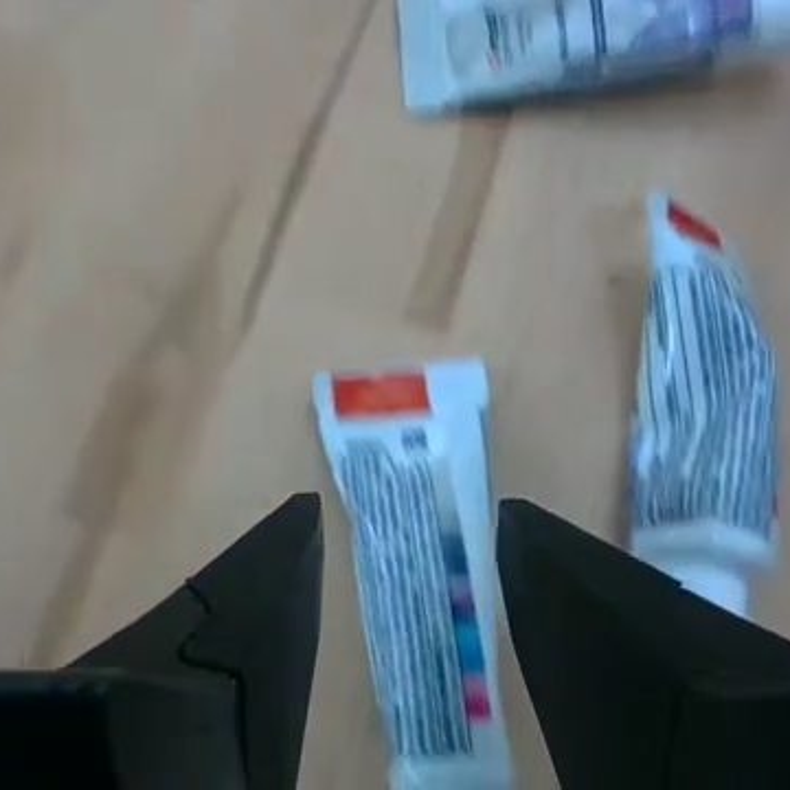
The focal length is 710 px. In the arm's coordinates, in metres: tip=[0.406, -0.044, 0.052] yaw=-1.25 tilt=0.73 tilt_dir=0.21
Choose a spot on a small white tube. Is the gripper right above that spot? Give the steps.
Small white tube: at (400, 418)
Going straight down, the gripper lands at: (385, 555)
Offset right in the picture ≈ 0.003 m
Offset up in the picture ≈ 0.028 m
Picture right, in the arm's axes = (cos(yaw), sin(yaw)) = (cos(-1.25), sin(-1.25)) = (0.315, -0.949)
Picture up, in the arm's axes = (-sin(yaw), cos(yaw)) = (0.949, 0.315)
Move = offset right · picture right + offset up · picture up = 0.003 · (0.315, -0.949) + 0.028 · (0.949, 0.315) = (0.028, 0.006) m
Target = tip + move = (0.406, -0.044) + (0.028, 0.006) = (0.434, -0.038) m
Distance to move = √(0.028² + 0.006²) = 0.029 m
Lined up (within 0.02 m)? 0.029 ≥ 0.02, so no
